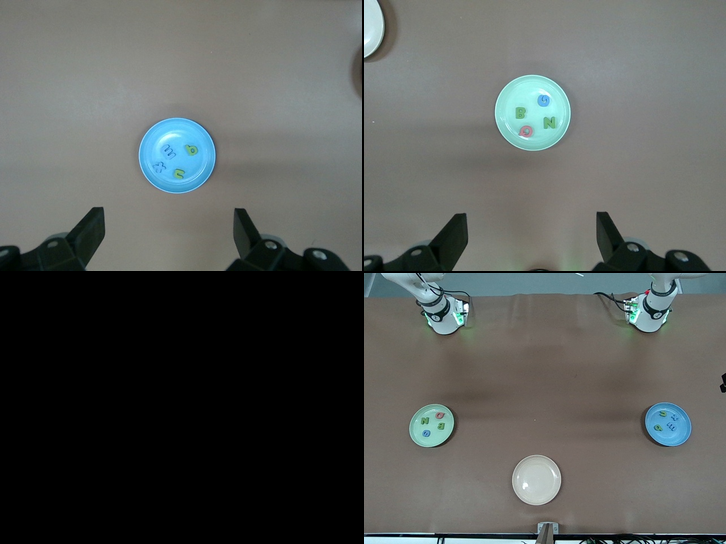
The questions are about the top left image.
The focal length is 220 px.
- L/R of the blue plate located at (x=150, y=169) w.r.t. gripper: Left
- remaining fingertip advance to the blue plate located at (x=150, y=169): 17 inches
